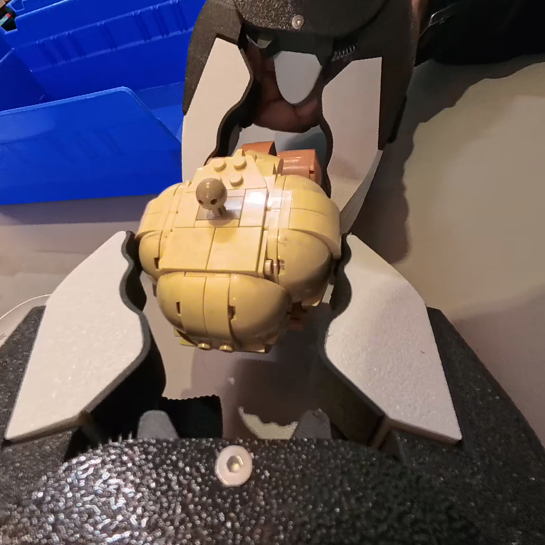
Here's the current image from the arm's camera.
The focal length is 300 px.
The spot at (356,37) is how far from the camera? Round it. Answer: I'd say 14 cm.
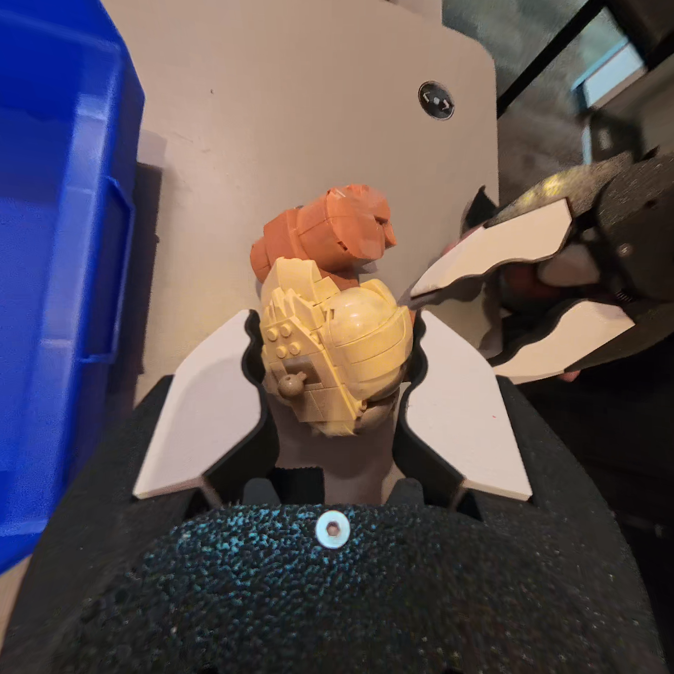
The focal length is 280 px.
The spot at (131,355) is how far from the camera? Round it. Answer: I'd say 16 cm.
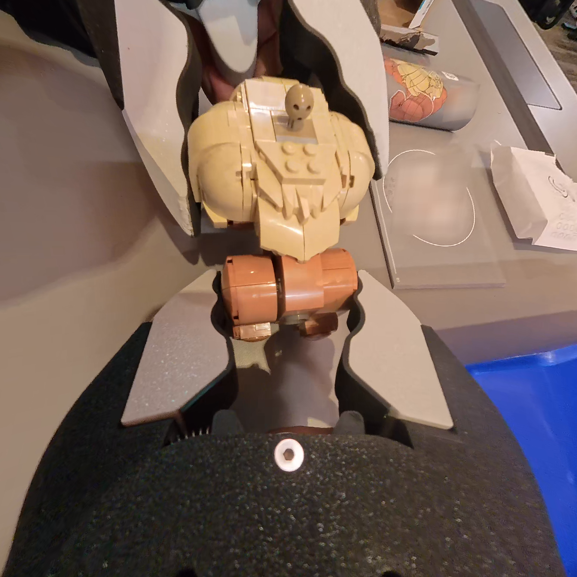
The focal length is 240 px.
The spot at (299,251) is how far from the camera? Round it. Answer: I'd say 10 cm.
